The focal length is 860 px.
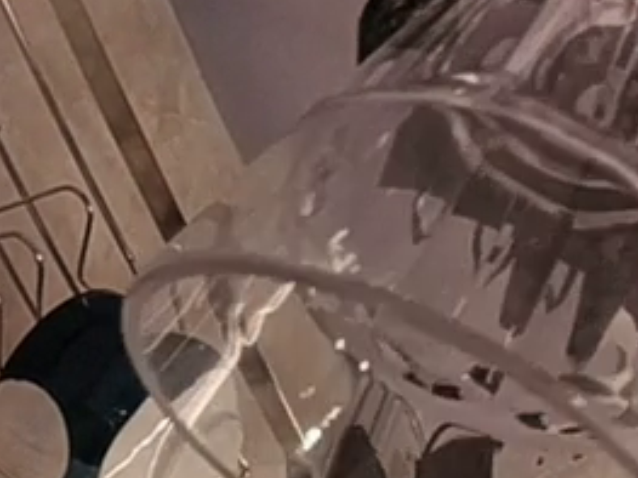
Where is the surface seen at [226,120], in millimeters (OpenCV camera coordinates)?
(-81, -104, 747)

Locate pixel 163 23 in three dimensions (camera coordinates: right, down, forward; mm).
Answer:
(-115, -156, 607)

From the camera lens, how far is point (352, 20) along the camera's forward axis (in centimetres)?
67.8

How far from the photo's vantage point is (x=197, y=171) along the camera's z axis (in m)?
0.606

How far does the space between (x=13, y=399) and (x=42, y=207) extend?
0.580ft

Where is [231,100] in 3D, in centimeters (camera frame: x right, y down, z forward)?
(-7.7, -12.0, 73.9)

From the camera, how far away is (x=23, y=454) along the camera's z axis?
0.916 feet

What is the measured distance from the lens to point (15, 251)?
0.413m

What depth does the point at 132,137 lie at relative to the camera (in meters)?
0.346

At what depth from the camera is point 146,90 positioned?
0.568 m

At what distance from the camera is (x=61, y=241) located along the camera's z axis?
449mm

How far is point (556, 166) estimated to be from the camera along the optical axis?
101 mm

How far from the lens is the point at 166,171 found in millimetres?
567
